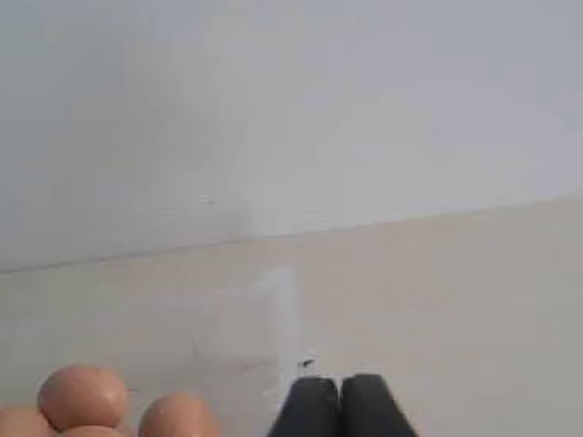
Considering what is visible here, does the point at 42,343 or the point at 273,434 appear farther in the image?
the point at 42,343

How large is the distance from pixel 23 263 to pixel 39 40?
0.216 meters

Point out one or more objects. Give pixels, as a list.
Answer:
- clear box (273, 327)

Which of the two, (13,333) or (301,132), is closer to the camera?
(13,333)

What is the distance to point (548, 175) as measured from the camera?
2.275 feet

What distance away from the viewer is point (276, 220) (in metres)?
0.718

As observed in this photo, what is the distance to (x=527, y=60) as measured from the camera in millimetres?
641

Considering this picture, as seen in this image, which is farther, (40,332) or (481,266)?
(481,266)

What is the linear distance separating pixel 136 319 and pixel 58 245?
0.255 meters

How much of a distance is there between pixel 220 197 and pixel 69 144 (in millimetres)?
135

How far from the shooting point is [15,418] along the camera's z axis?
442 millimetres

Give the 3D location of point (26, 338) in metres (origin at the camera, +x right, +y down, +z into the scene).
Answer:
(-0.168, 0.076, 0.512)

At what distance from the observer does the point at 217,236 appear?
728 mm

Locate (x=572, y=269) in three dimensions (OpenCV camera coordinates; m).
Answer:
(0.214, 0.039, 0.595)

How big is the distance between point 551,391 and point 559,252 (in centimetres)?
18.7

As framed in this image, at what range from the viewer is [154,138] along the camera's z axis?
681 mm

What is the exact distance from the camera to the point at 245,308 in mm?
512

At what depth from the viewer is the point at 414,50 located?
0.638 metres
